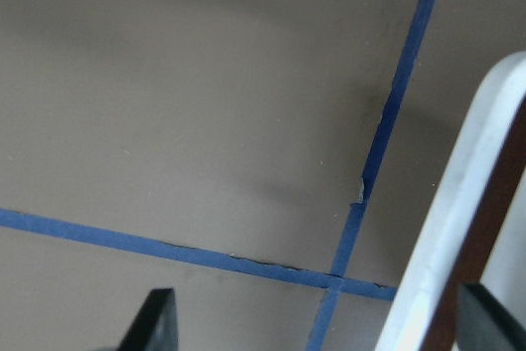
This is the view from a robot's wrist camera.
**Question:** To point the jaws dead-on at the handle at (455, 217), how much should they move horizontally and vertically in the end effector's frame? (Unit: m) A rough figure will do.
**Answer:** right by 0.04 / up by 0.03

